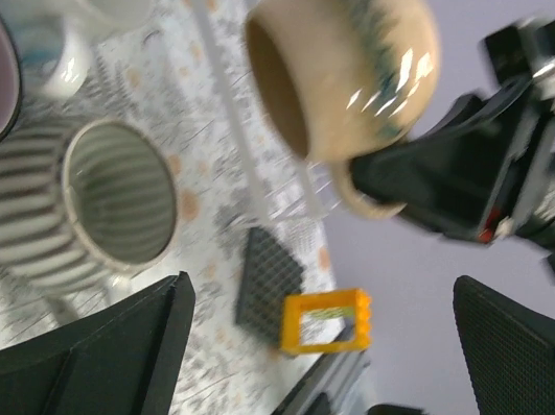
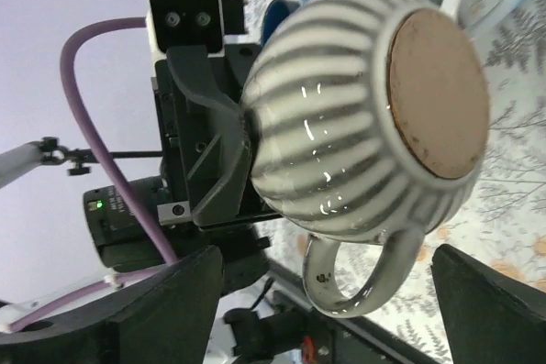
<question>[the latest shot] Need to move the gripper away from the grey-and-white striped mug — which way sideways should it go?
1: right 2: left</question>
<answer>2: left</answer>
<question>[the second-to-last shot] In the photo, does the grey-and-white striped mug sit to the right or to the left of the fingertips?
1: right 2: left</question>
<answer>2: left</answer>
